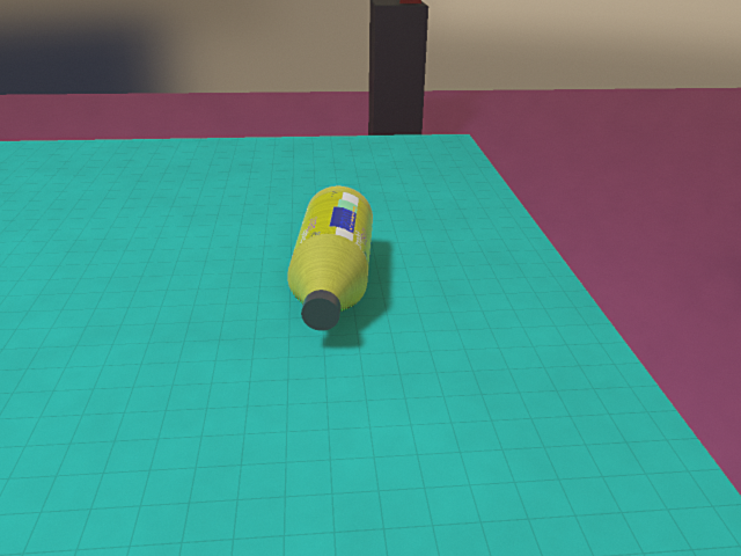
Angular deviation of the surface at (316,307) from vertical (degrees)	0 deg
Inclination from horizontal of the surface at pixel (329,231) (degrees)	0 deg
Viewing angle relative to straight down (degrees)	61 deg
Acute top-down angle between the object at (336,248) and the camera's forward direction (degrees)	2 deg
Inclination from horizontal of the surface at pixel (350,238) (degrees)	32 deg
